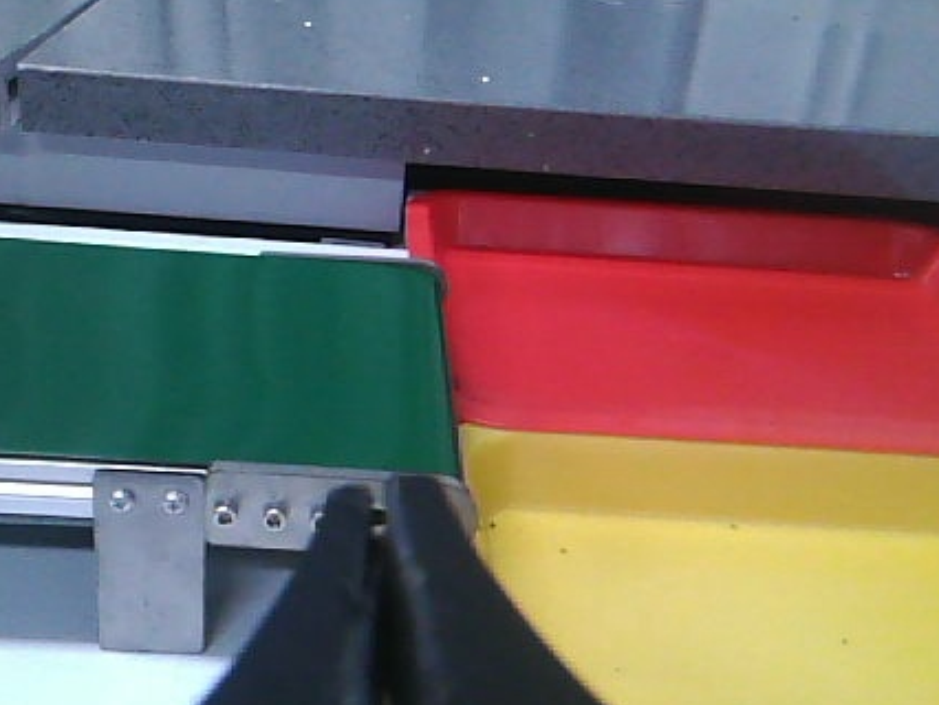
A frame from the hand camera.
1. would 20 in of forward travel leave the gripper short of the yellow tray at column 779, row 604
no
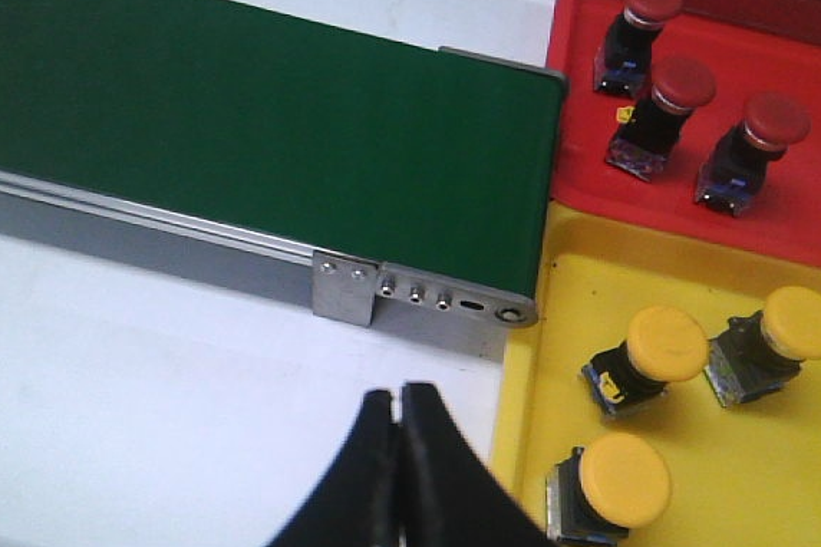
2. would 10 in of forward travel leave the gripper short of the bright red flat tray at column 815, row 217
yes
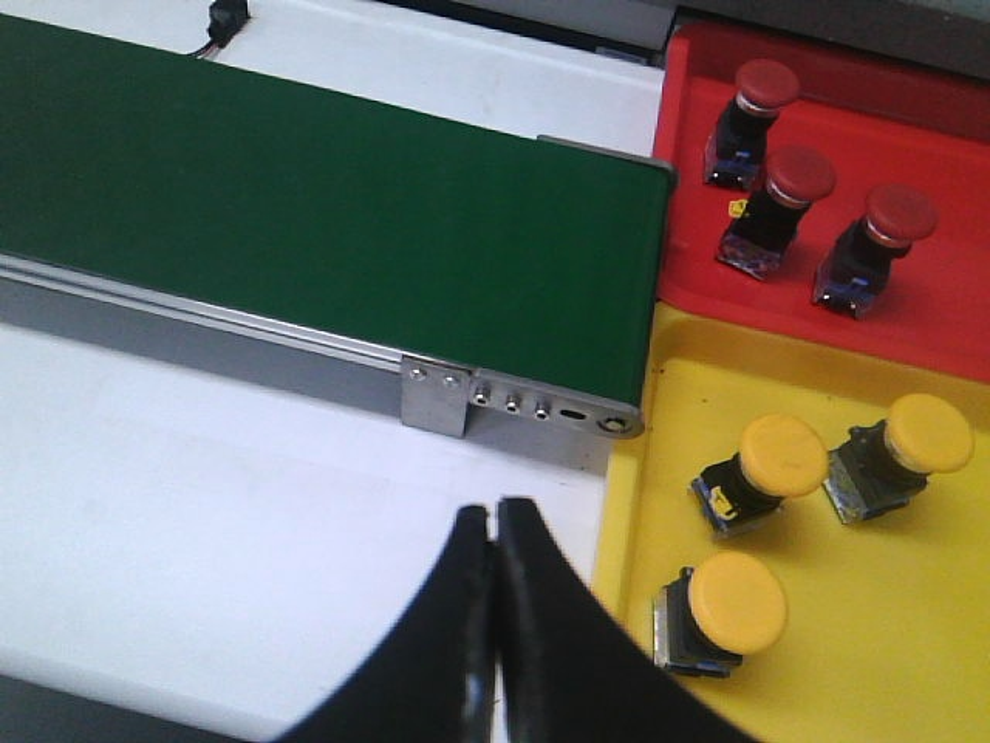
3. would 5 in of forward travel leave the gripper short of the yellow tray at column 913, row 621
yes
